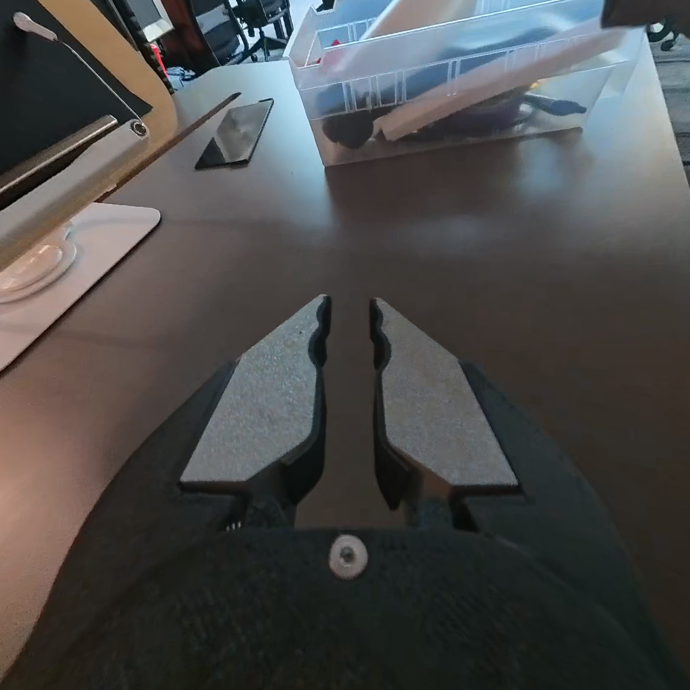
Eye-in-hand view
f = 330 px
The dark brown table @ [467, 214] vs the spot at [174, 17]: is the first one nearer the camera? Yes.
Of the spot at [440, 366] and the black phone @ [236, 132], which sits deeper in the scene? The black phone @ [236, 132].
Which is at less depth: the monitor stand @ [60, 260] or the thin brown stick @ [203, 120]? The monitor stand.
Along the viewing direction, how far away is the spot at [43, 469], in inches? 8.0 inches.
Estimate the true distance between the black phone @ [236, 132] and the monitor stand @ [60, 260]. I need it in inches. 10.9 inches.
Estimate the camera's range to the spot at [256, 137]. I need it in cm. 42.4 centimetres.
